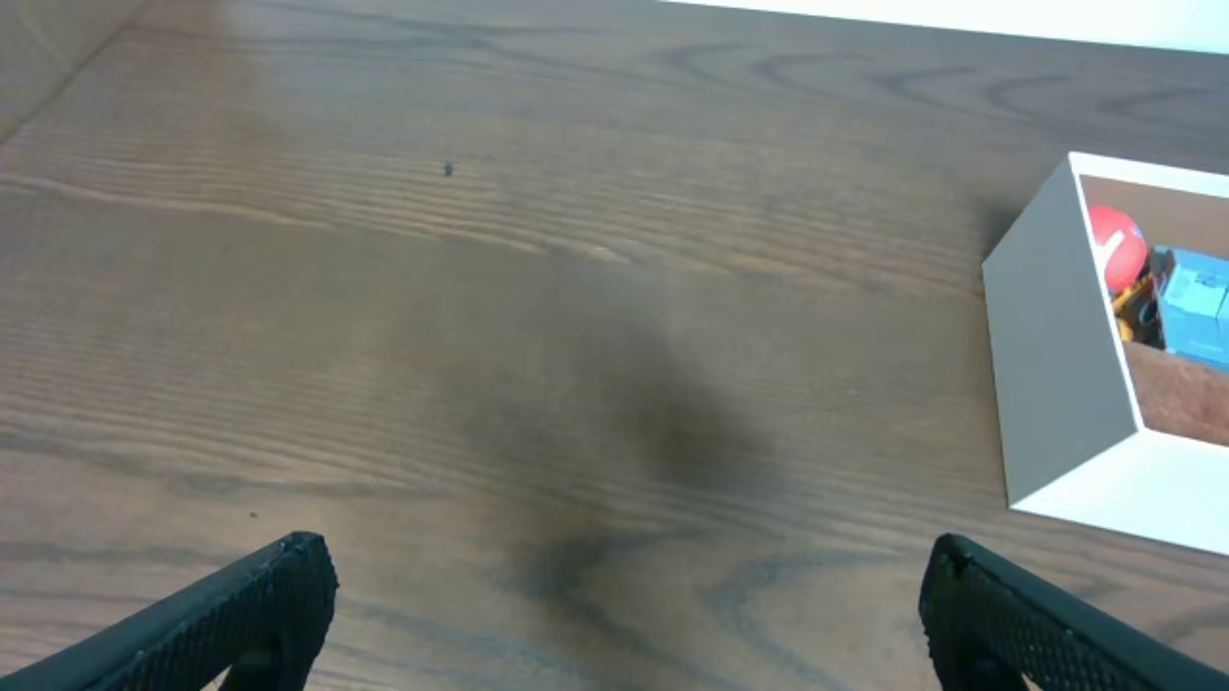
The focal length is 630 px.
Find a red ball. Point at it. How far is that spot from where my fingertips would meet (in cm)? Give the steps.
Where the fingertips would meet: pixel (613, 567), depth ≈ 9.5 cm
Red ball: pixel (1120, 250), depth ≈ 35.3 cm
Forward = object depth - fingertip depth = 35.3 - 9.5 = 25.8 cm
Right of the fingertips ≈ 28.7 cm
Down from the fingertips ≈ -8.9 cm
Straight-line distance = √(forward² + right² + down²) = √(25.8² + 28.7² + (-8.9)²) = 39.6 cm
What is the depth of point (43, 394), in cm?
37.4
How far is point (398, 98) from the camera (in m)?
0.53
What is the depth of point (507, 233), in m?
0.45
